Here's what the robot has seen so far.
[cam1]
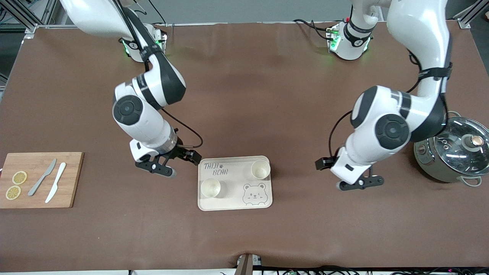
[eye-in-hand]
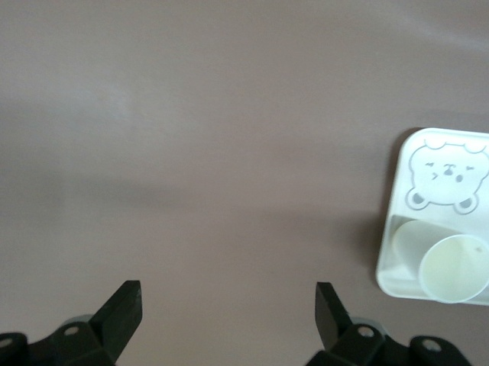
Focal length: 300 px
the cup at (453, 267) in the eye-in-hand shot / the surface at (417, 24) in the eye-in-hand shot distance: 0.281 meters
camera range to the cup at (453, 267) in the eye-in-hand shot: 0.330 meters
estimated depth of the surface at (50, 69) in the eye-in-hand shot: 0.349 meters
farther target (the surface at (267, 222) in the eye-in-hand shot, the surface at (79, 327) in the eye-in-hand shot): the surface at (267, 222) in the eye-in-hand shot
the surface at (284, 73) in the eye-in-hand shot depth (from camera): 0.350 meters
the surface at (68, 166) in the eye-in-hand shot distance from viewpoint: 0.369 meters
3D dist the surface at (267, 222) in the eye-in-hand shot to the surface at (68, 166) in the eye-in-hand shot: 0.261 meters
